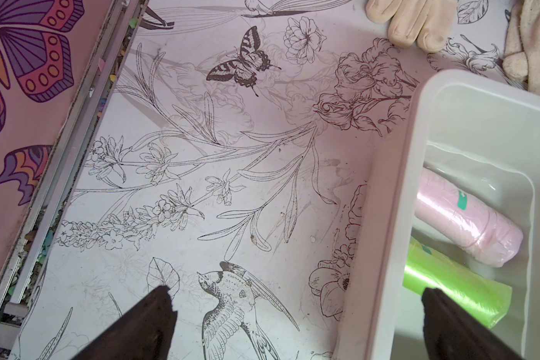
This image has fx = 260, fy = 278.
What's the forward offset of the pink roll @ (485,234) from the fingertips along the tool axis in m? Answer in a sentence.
Moving straight along its axis, the tool tip reaches the level of the pink roll @ (485,234) after 0.144 meters.

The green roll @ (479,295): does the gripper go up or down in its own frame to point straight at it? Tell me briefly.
The gripper should go down.

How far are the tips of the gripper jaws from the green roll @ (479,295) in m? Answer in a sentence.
The gap from the gripper tips to the green roll @ (479,295) is around 0.250 meters.

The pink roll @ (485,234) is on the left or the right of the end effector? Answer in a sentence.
In the photo, the pink roll @ (485,234) is found to the right of the gripper.

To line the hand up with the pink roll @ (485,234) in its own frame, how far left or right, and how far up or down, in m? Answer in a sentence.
Move the gripper 0.194 meters to the right and 0.101 meters down.

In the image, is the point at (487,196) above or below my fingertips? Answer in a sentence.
In the image, the point at (487,196) is above the fingertips.

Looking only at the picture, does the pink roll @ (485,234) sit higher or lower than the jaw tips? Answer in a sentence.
The pink roll @ (485,234) is higher in the picture.

